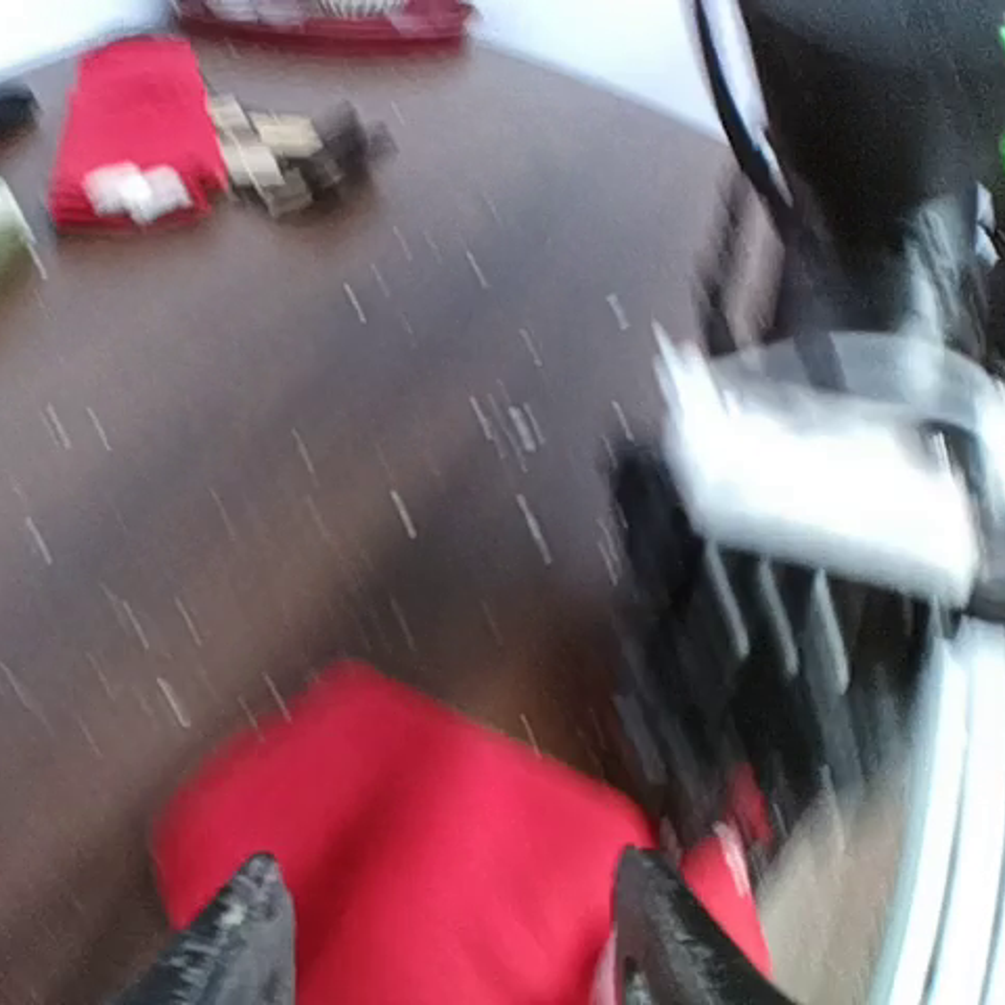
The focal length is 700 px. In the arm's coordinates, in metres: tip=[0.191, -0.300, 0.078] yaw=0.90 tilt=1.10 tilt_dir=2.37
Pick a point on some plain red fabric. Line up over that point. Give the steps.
Plain red fabric: at (447, 857)
Going straight down, the gripper lands at: (403, 917)
Offset right in the picture ≈ 0.010 m
Offset up in the picture ≈ 0.014 m
Picture right, in the arm's axes = (cos(yaw), sin(yaw)) = (cos(0.90), sin(0.90)) = (0.622, 0.783)
Picture up, in the arm's axes = (-sin(yaw), cos(yaw)) = (-0.783, 0.622)
Move = offset right * picture right + offset up * picture up = 0.010 * (0.622, 0.783) + 0.014 * (-0.783, 0.622) = (-0.005, 0.017) m
Goal = tip + move = (0.191, -0.300) + (-0.005, 0.017) = (0.186, -0.283) m
Length of the move = sqrt((-0.005)^2 + 0.017^2) = 0.018 m
Lined up before moving (within 0.02 m)? 0.018 < 0.02, so yes
